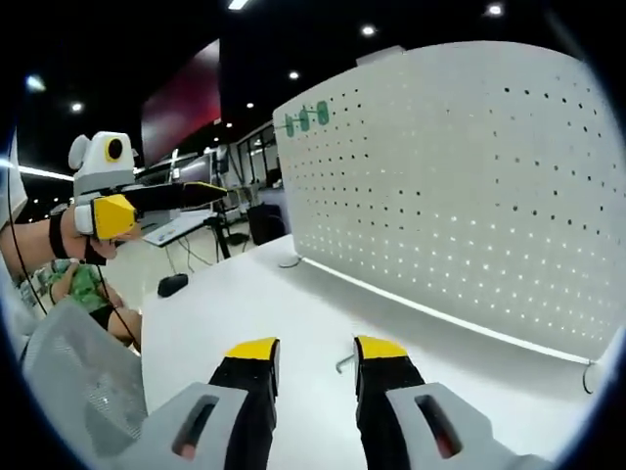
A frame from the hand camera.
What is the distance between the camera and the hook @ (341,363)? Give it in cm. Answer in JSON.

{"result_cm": 22.2}

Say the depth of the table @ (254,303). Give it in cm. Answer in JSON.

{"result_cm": 37.1}

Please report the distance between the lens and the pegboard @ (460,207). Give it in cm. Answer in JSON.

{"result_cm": 19.6}

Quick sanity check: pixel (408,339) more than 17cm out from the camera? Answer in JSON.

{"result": true}

